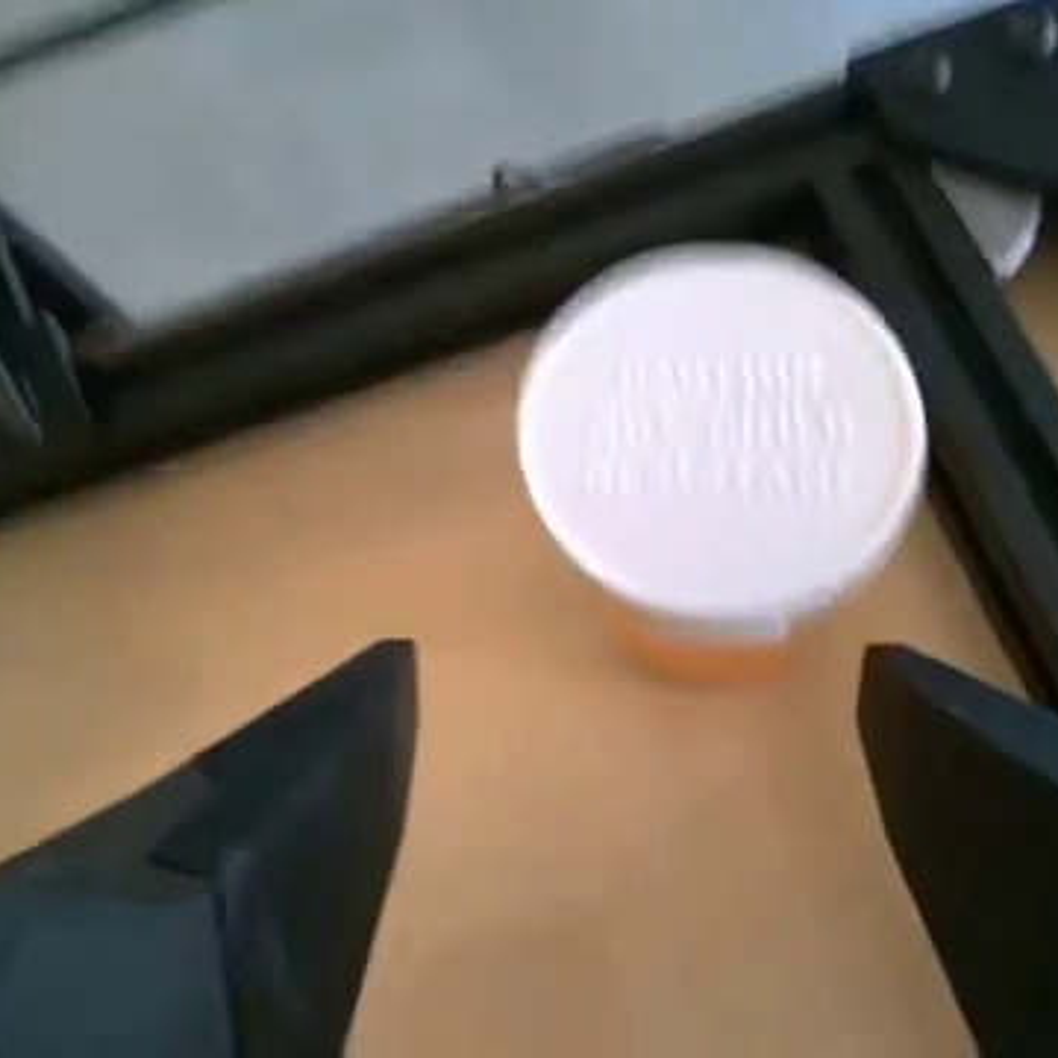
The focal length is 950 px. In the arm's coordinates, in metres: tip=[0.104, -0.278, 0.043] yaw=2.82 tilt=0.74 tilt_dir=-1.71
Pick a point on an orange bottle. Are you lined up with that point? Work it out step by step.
Orange bottle: pixel (724, 456)
Where the gripper would land if lowered vertically: (664, 746)
Offset right in the image ≈ 0.011 m
Offset up in the image ≈ 0.023 m
Image right, in the arm's axes = (cos(yaw), sin(yaw)) = (cos(2.82), sin(2.82)) = (-0.949, 0.316)
Image up, in the arm's axes = (-sin(yaw), cos(yaw)) = (-0.316, -0.949)
Move = offset right × image right + offset up × image up = 0.011 × (-0.949, 0.316) + 0.023 × (-0.316, -0.949) = (-0.018, -0.018) m
New position = tip + move = (0.104, -0.278) + (-0.018, -0.018) = (0.086, -0.296) m
Length of the move = √((-0.018)² + (-0.018)²) = 0.025 m
Lined up (within 0.02 m)? 0.025 ≥ 0.02, so no
